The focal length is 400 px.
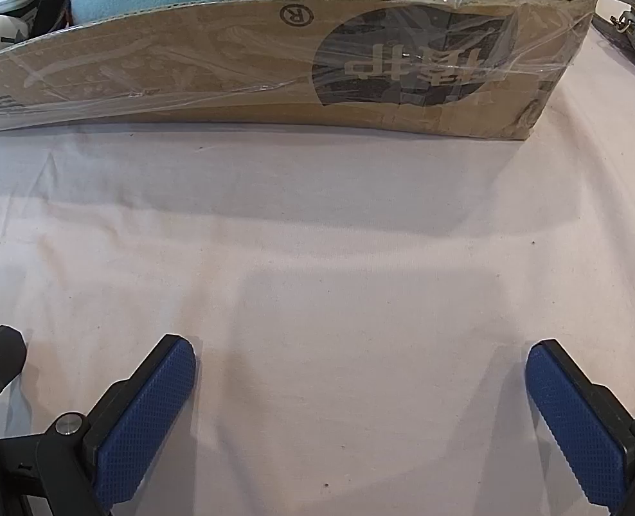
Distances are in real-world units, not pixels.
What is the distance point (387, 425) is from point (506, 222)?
3.58 inches

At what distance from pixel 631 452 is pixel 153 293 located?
15.3cm

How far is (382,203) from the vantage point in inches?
6.01

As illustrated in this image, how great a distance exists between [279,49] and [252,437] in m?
0.126

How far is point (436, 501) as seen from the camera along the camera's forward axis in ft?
0.319

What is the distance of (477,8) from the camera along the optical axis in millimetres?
92

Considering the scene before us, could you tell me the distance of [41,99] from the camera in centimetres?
16.0

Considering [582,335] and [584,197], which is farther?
[584,197]

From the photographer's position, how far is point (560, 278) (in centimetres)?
12.9

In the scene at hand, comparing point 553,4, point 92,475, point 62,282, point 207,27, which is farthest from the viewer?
point 62,282

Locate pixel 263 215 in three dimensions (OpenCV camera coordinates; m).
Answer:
(-0.021, -0.016, 0.154)

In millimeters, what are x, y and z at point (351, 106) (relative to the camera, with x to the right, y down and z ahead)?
(13, -61, 153)

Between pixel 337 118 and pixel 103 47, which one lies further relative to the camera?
pixel 337 118

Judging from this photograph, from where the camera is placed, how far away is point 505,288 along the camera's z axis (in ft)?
0.427

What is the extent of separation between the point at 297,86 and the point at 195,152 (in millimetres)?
61

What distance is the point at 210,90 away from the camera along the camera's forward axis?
150mm

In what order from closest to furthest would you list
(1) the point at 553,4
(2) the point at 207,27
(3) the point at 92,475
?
(3) the point at 92,475, (1) the point at 553,4, (2) the point at 207,27

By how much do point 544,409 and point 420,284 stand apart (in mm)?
60

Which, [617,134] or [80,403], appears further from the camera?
[617,134]

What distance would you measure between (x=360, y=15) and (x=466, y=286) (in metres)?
0.097

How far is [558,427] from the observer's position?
87 mm

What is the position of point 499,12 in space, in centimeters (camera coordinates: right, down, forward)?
(5.2, -7.3, 9.2)

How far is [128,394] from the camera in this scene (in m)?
0.088
